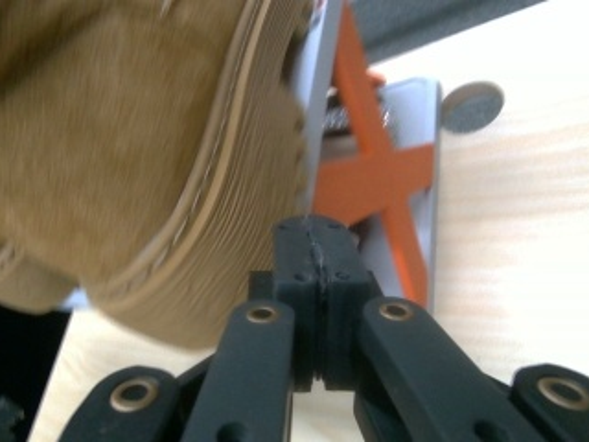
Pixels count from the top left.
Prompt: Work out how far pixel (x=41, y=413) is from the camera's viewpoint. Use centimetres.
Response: About 57.0 cm

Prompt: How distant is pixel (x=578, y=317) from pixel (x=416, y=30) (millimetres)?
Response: About 1240 mm

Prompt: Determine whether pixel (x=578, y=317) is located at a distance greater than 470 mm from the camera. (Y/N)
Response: N

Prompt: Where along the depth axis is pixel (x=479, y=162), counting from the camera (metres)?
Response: About 0.304 m

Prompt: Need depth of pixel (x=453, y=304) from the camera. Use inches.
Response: About 11.1 in

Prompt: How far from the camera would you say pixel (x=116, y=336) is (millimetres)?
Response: About 522 mm

